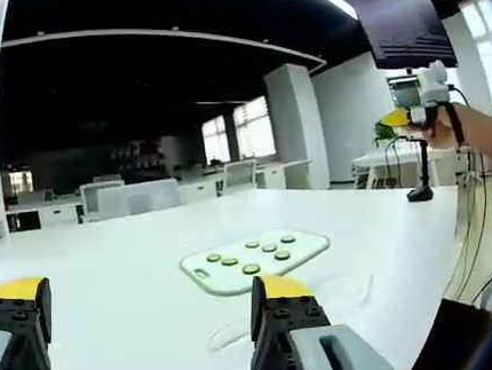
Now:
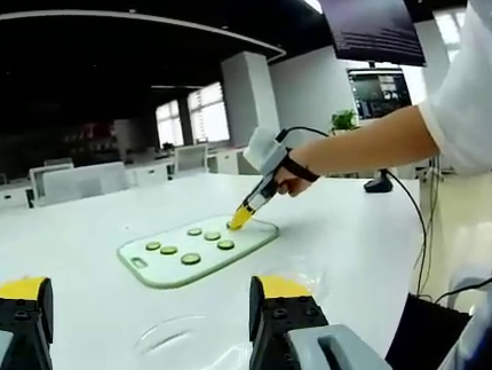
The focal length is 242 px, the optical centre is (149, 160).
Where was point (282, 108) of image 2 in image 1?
[326, 120]
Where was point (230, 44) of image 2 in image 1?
[272, 57]
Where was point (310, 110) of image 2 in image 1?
[354, 121]
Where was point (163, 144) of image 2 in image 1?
[210, 161]
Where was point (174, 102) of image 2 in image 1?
[220, 118]
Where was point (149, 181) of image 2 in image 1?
[198, 197]
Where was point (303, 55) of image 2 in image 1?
[343, 64]
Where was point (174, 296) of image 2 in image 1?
[237, 302]
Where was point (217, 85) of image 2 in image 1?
[262, 99]
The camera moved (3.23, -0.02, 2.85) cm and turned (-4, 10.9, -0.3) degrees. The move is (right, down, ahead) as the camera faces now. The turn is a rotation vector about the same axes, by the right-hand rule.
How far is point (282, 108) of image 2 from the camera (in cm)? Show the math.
In image 1: (326, 120)
Lens distortion: too large to triangulate
Depth ≈ 464.0 cm
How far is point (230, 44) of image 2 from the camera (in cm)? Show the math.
In image 1: (272, 57)
Lens distortion: too large to triangulate
Depth ≈ 395.3 cm
